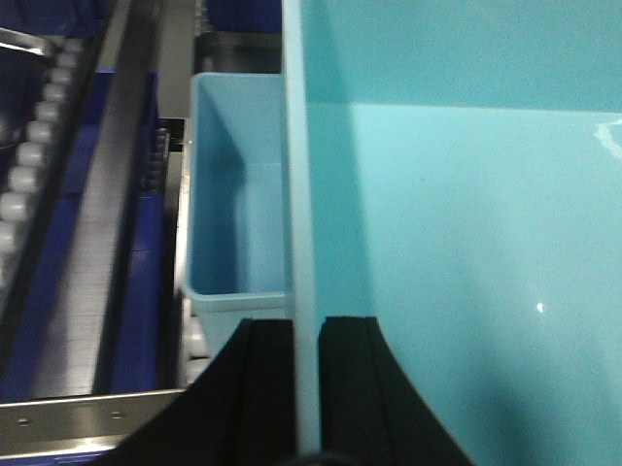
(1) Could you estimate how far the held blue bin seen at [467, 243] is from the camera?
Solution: 21.0 cm
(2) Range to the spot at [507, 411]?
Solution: 18.7 cm
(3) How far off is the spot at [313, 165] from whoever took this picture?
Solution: 22.7 cm
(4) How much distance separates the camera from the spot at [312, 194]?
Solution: 22.0 cm
